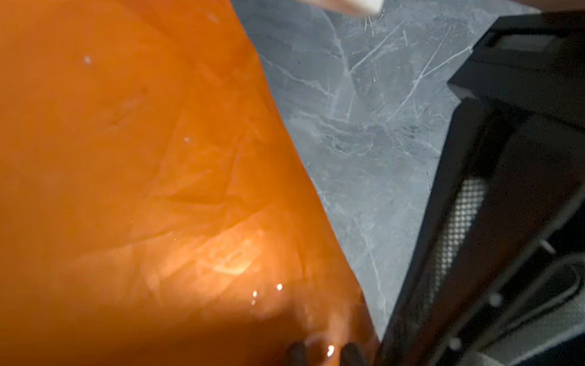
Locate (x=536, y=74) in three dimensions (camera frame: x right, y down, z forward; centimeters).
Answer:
(5.4, -2.3, 8.2)

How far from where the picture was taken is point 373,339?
0.379ft

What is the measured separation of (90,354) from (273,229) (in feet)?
0.131

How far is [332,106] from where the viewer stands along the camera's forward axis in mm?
218

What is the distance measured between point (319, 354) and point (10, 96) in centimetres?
8.2

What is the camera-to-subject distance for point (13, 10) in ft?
0.214

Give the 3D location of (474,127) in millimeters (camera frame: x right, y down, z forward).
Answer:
(46, -13, 95)

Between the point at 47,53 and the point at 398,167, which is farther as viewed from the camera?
the point at 398,167

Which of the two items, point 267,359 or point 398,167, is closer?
point 267,359

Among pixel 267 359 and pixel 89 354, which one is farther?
pixel 267 359

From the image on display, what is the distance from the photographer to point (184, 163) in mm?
81

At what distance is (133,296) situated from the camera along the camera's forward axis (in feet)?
0.254

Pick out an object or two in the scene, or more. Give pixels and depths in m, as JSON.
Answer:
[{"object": "paper", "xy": [19, 102], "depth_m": 0.066}]

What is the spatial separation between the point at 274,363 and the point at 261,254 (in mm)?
24

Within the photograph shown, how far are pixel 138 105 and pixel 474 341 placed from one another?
0.082 meters

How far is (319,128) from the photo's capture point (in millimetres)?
211

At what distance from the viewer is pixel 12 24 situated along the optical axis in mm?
65

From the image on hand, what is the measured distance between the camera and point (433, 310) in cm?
9.0
